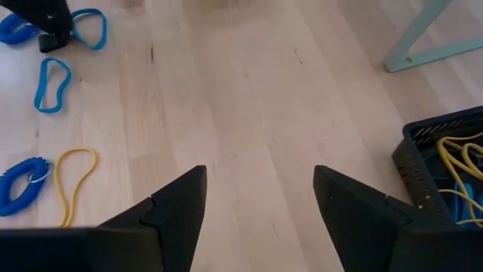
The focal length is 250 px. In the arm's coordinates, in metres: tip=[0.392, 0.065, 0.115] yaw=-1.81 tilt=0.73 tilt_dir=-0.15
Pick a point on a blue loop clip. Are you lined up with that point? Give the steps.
Blue loop clip: pixel (34, 166)
Where the gripper would land if it went straight down: (263, 204)
Offset right in the image ≈ -0.229 m
Offset up in the image ≈ 0.036 m
Image right, in the arm's axes = (cos(yaw), sin(yaw)) = (cos(-1.81), sin(-1.81)) = (-0.237, -0.972)
Image up, in the arm's axes = (-sin(yaw), cos(yaw)) = (0.972, -0.237)
Move = offset right × image right + offset up × image up = -0.229 × (-0.237, -0.972) + 0.036 × (0.972, -0.237) = (0.089, 0.214) m
New position = tip + move = (0.392, 0.065) + (0.089, 0.214) = (0.481, 0.279) m
Distance to move = √(0.089² + 0.214²) = 0.232 m
Lined up (within 0.02 m)? 0.232 ≥ 0.02, so no
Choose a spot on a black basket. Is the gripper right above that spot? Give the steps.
Black basket: pixel (460, 124)
Where the gripper would land if it went straight down: (263, 204)
Offset right in the image ≈ 0.171 m
Offset up in the image ≈ 0.060 m
Image right, in the arm's axes = (cos(yaw), sin(yaw)) = (cos(-1.81), sin(-1.81)) = (-0.237, -0.972)
Image up, in the arm's axes = (-sin(yaw), cos(yaw)) = (0.972, -0.237)
Move = offset right × image right + offset up × image up = 0.171 × (-0.237, -0.972) + 0.060 × (0.972, -0.237) = (0.018, -0.180) m
New position = tip + move = (0.392, 0.065) + (0.018, -0.180) = (0.410, -0.115) m
Distance to move = √(0.018² + (-0.180)²) = 0.181 m
Lined up (within 0.02 m)? 0.181 ≥ 0.02, so no
